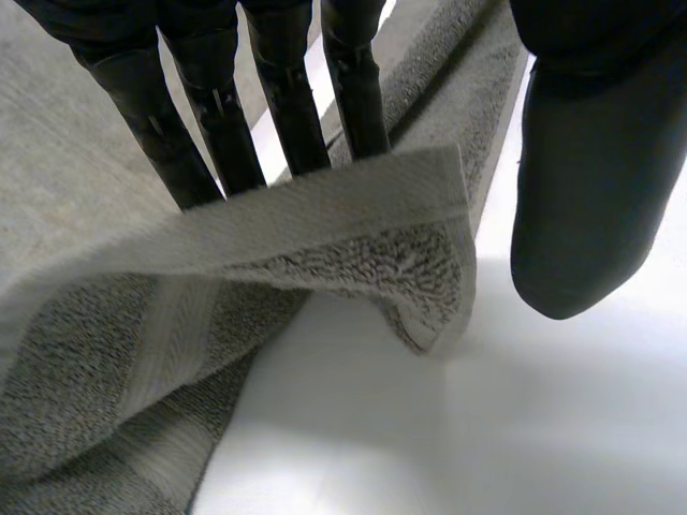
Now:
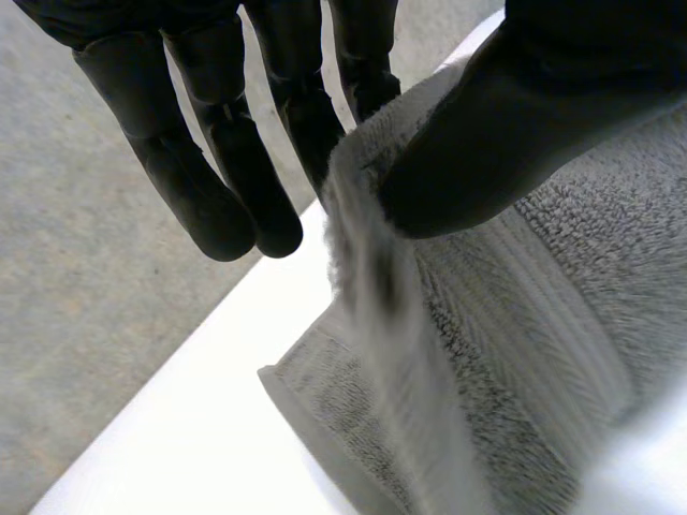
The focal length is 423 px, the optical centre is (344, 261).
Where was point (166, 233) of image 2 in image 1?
[44, 254]
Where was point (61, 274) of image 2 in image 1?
out of view
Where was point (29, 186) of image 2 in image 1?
out of view
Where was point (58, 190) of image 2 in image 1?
out of view
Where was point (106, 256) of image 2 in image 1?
out of view
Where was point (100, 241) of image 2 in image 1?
out of view
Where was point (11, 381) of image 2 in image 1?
out of view
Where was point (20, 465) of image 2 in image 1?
out of view
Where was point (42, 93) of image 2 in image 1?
out of view
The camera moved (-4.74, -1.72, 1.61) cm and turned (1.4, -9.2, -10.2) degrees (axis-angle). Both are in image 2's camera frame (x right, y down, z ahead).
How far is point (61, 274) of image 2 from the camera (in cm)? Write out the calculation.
Same point in image 1: out of view, so can't triangulate
Depth ≈ 54.5 cm
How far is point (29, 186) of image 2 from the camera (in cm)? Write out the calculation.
Same point in image 1: out of view, so can't triangulate
Depth ≈ 52.4 cm
